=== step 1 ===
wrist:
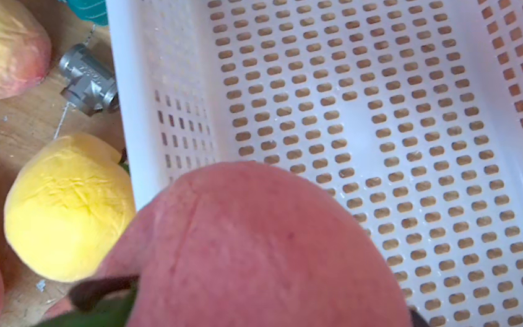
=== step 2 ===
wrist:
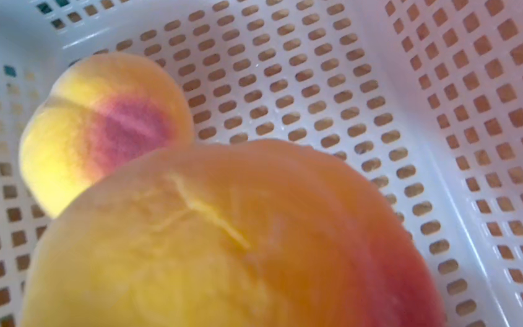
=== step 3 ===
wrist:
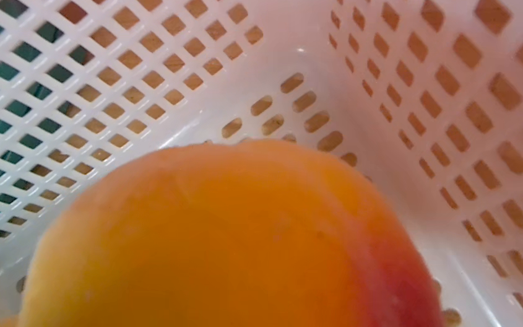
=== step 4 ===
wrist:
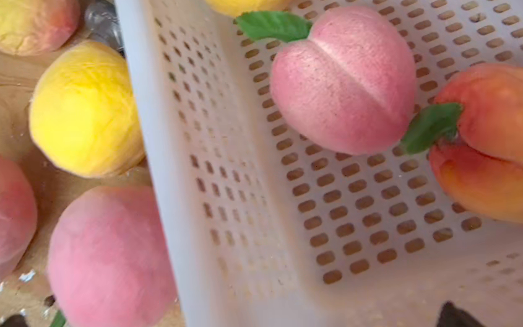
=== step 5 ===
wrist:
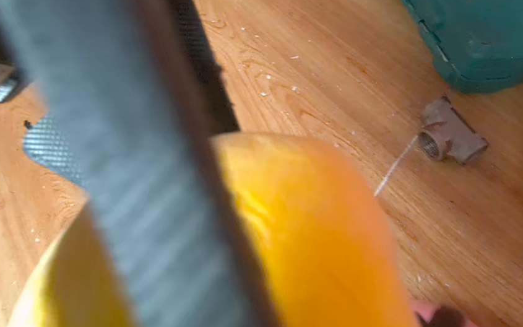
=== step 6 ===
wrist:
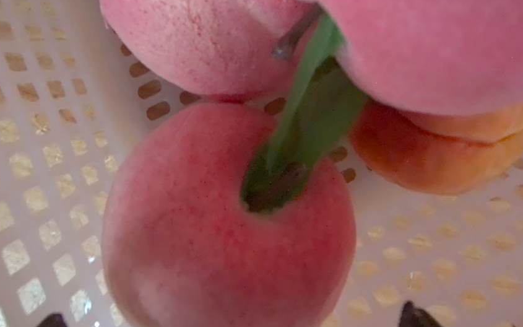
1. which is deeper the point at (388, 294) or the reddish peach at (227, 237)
The point at (388, 294).
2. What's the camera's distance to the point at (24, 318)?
Approx. 11.1cm.
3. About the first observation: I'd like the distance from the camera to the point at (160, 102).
Approx. 20.7cm.
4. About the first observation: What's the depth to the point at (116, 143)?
Approx. 29.3cm.
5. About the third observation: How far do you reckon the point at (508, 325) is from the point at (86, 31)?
Approx. 24.4cm.
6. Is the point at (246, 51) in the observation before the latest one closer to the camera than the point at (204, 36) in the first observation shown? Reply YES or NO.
NO.
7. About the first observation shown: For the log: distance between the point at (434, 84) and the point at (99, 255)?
Approx. 24.1cm.
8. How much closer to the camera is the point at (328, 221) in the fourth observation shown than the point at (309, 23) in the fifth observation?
16.5cm.
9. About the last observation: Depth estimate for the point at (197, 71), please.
Approx. 12.2cm.
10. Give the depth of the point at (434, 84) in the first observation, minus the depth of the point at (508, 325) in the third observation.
6.5cm.
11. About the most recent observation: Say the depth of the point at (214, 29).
Approx. 11.5cm.
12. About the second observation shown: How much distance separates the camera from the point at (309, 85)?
Approx. 26.9cm.
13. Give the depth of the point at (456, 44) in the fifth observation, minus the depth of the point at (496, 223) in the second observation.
8.4cm.
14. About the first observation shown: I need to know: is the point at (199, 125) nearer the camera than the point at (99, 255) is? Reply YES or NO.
NO.
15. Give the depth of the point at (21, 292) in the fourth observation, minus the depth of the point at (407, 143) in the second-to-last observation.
-7.8cm.
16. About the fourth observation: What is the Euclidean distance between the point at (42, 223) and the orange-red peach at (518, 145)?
Approx. 28.8cm.
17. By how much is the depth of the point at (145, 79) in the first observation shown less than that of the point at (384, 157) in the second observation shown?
6.8cm.
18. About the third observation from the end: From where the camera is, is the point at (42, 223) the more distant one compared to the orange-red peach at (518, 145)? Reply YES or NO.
YES.
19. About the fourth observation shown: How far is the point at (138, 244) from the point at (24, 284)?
Approx. 12.0cm.
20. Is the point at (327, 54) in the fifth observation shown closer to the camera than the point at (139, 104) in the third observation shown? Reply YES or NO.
NO.
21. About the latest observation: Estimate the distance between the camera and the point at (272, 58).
Approx. 12.2cm.
